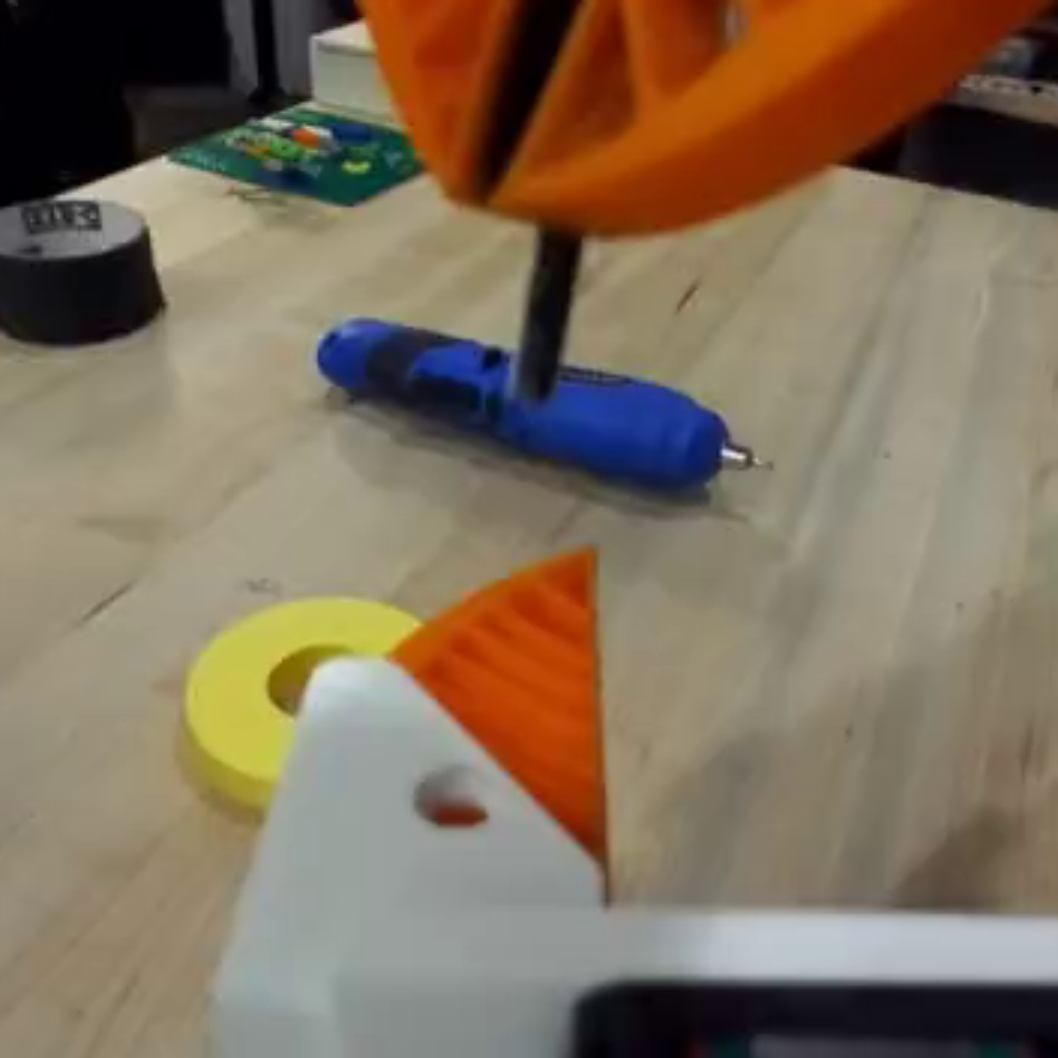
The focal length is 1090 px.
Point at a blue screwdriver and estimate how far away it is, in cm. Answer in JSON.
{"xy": [615, 427], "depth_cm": 48.7}
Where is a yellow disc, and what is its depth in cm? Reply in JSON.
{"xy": [262, 654], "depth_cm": 37.6}
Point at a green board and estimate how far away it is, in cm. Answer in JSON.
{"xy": [343, 172], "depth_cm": 80.3}
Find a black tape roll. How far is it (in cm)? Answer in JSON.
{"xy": [70, 274], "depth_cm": 55.1}
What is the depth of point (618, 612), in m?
0.435
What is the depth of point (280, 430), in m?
0.522
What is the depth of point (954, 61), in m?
0.080
